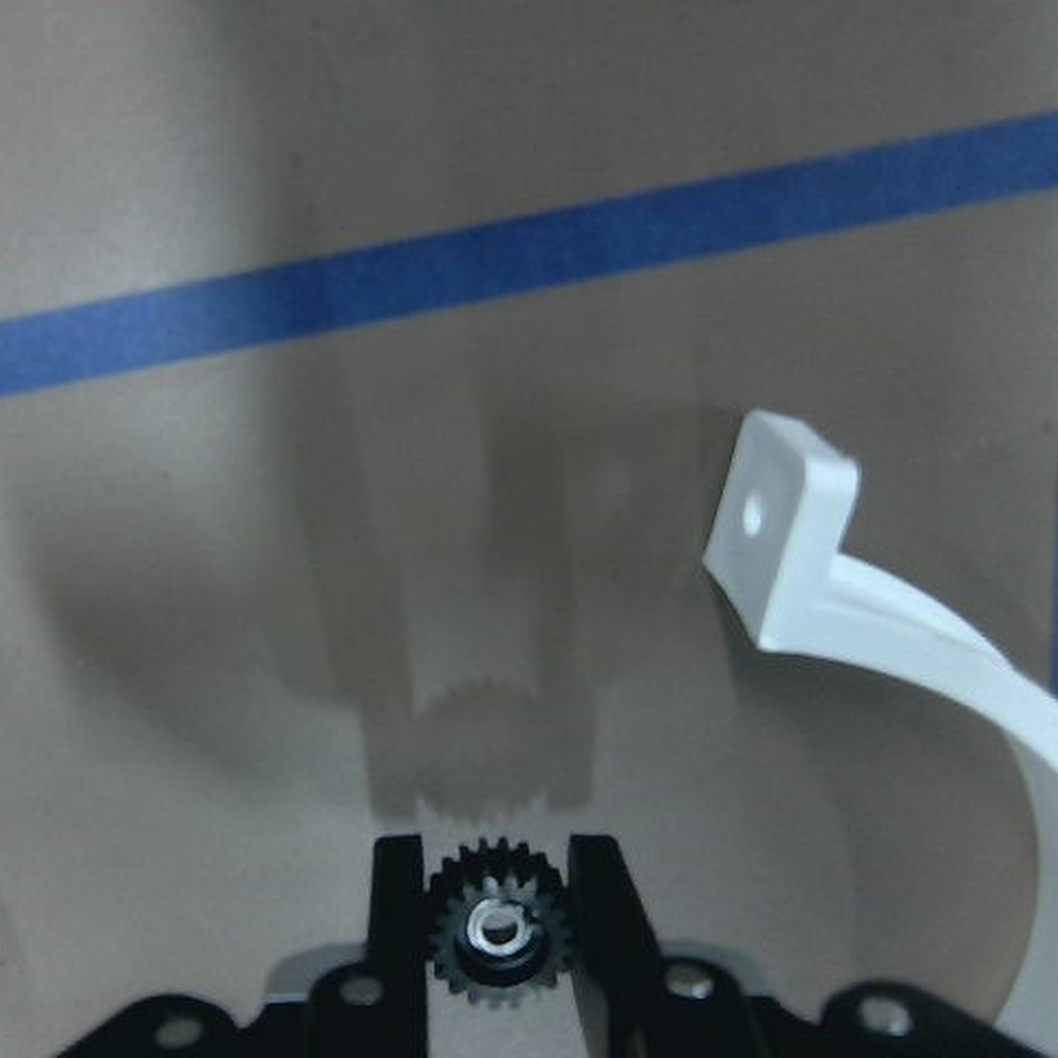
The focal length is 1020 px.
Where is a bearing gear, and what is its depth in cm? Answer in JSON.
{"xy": [501, 935], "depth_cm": 14.7}
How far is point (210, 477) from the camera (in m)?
0.146
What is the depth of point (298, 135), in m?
0.131
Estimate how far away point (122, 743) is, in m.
0.161
